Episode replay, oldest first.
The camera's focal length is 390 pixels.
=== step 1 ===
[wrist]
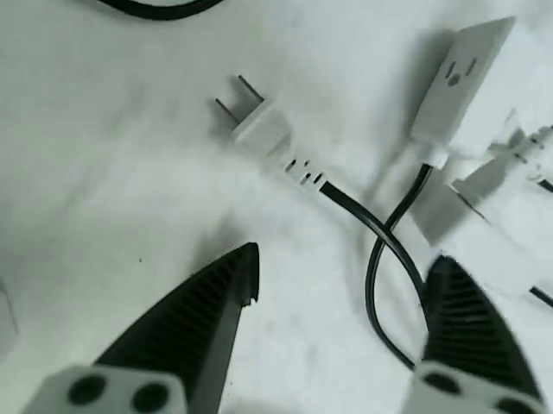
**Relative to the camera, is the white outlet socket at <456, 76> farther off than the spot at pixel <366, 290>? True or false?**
false

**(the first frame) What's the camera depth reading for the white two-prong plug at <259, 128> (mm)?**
154 mm

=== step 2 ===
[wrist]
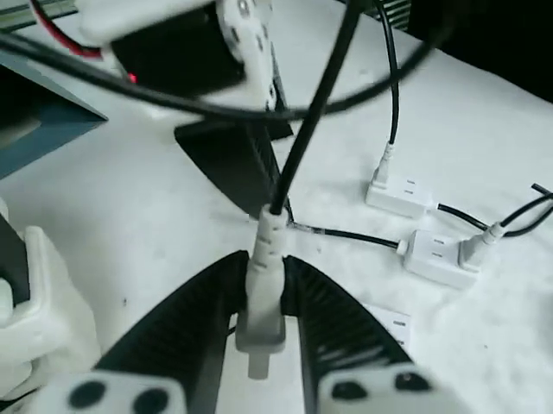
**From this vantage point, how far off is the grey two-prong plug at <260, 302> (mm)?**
122 mm

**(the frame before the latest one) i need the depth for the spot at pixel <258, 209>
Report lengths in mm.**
168 mm

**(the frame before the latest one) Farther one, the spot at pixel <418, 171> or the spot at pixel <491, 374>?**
the spot at pixel <418, 171>

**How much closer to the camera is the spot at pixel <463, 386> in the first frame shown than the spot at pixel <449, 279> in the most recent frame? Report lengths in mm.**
204 mm

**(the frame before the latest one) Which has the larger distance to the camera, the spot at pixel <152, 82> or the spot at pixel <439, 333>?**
the spot at pixel <152, 82>

